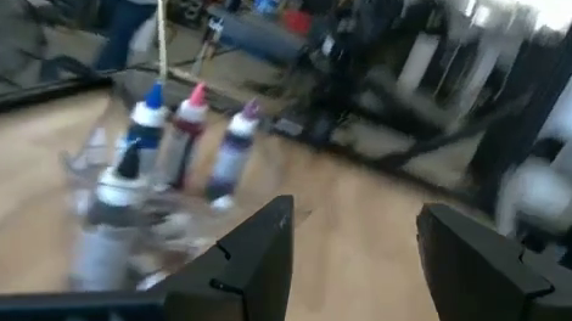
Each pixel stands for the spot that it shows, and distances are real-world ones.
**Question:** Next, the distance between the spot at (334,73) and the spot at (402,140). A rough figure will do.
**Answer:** About 0.18 m.

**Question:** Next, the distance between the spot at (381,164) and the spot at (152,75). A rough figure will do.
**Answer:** About 0.35 m.

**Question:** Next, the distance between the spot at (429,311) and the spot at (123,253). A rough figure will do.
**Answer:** About 0.25 m.

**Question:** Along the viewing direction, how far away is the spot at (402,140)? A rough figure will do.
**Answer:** About 0.70 m.

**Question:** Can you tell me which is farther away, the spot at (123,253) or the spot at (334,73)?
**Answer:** The spot at (334,73).

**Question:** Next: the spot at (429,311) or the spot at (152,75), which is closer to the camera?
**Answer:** The spot at (429,311).

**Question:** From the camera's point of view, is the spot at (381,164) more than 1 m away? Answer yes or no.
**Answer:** No.

